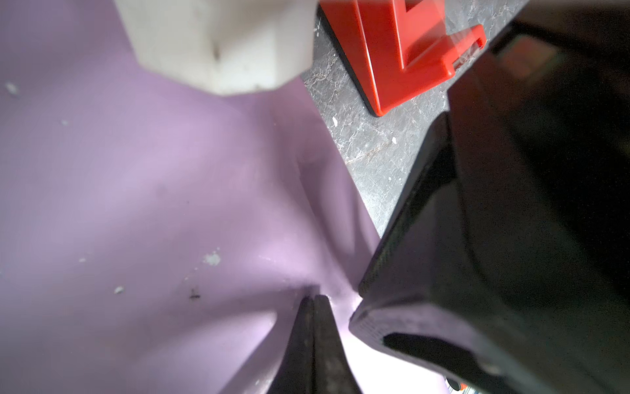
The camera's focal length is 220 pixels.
[request] For this photo, is the spot at pixel 278,203 or the paper at 136,171 closer to the camera?
a: the paper at 136,171
b: the spot at pixel 278,203
[reply] a
[request] Can you tell if the spot at pixel 299,175 is more than 0.1m away from the camera?
a: Yes
b: No
[reply] b
[request] How far does the spot at pixel 165,343 lie from the point of view of this shot?
a: 0.068m
b: 0.034m
[reply] a
[request] between the spot at pixel 152,146 and the spot at pixel 256,362 which is further from camera
a: the spot at pixel 256,362
b: the spot at pixel 152,146
[reply] a
[request] What's the straight distance from the spot at pixel 152,146 over to the paper at 136,171?
[reply] 0.007m
